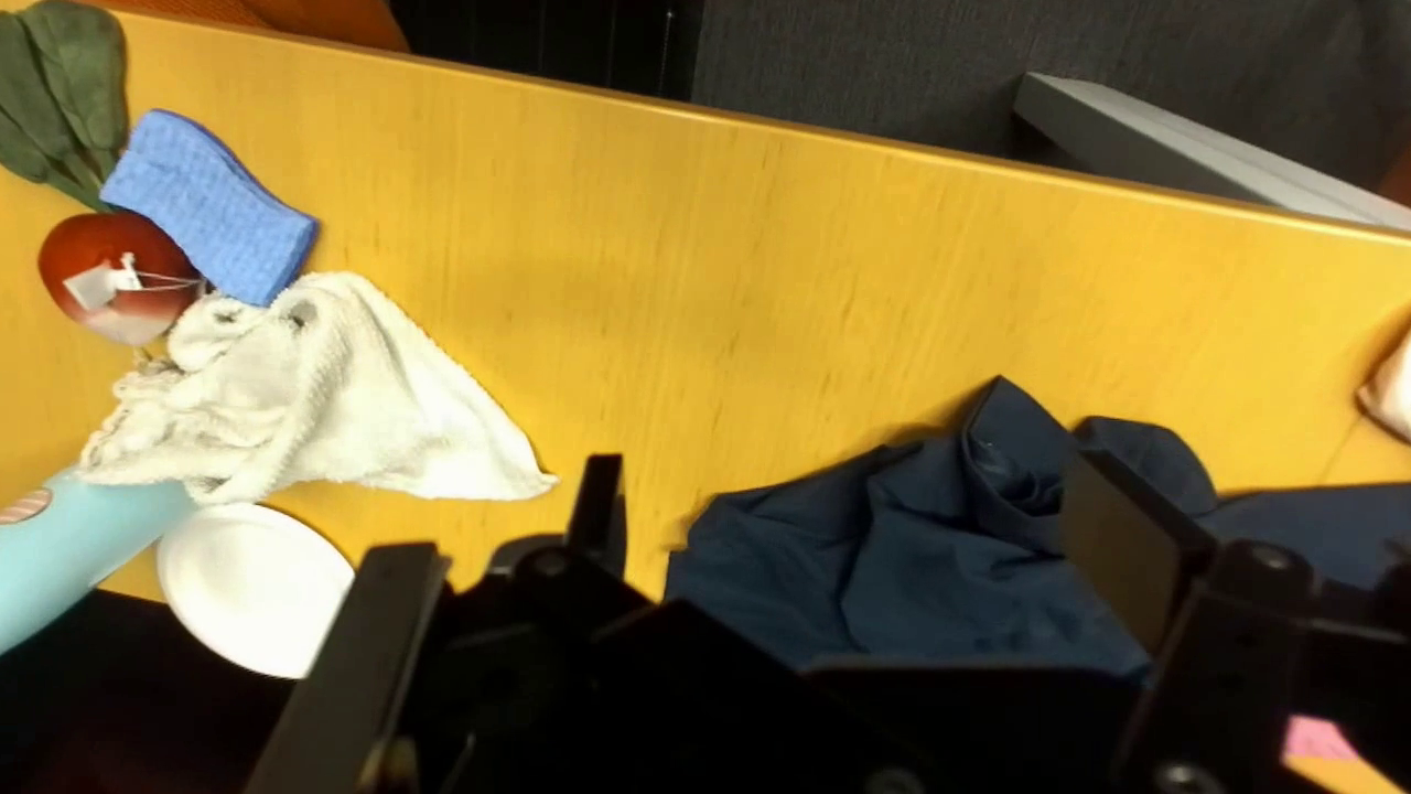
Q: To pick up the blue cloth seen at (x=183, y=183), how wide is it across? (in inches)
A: 2 inches
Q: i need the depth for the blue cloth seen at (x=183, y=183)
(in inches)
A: 18 inches
